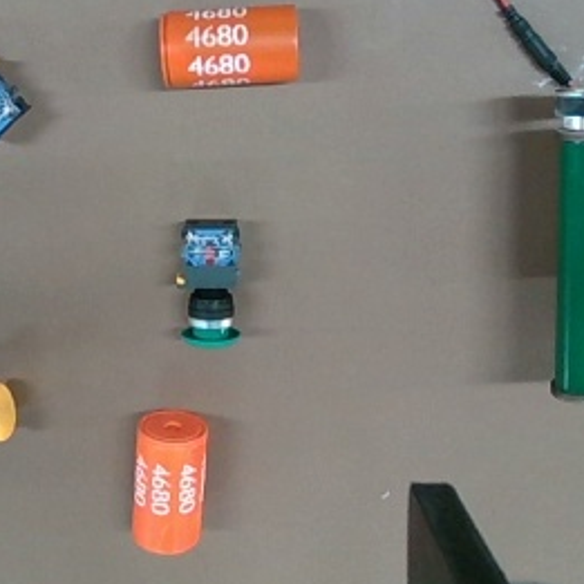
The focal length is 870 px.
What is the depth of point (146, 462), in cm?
55.3
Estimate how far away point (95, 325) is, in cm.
58.0
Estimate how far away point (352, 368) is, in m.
0.576
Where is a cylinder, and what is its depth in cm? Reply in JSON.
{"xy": [238, 45], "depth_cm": 49.5}
